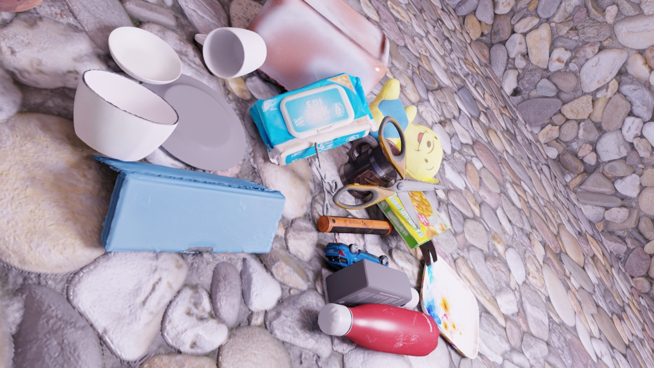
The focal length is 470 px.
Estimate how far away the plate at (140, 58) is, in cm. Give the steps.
Opposite edges: (108, 38), (180, 74)
Physical size ≈ 11.6 cm
Size in pixels = √((180 - 108)² + (74 - 38)²) = 80 px
Depth = focal length · physical size / size in pixels = 470 · 11.6 / 80 = 68.2 cm
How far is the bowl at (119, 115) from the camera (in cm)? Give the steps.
Opposite edges: (77, 86), (172, 133)
Physical size ≈ 12.5 cm
Size in pixels = √((172 - 77)² + (133 - 86)²) = 106 px
Depth = focal length · physical size / size in pixels = 470 · 12.5 / 106 = 55.4 cm
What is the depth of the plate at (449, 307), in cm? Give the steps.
Opposite edges: (423, 272), (478, 344)
Physical size ≈ 18.9 cm
Size in pixels = √((478 - 423)² + (344 - 272)²) = 91 px
Depth = focal length · physical size / size in pixels = 470 · 18.9 / 91 = 97.6 cm
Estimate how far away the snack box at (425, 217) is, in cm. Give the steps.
Opposite edges: (394, 193), (429, 240)
Physical size ≈ 12.0 cm
Size in pixels = √((429 - 394)² + (240 - 193)²) = 59 px
Depth = focal length · physical size / size in pixels = 470 · 12.0 / 59 = 95.6 cm
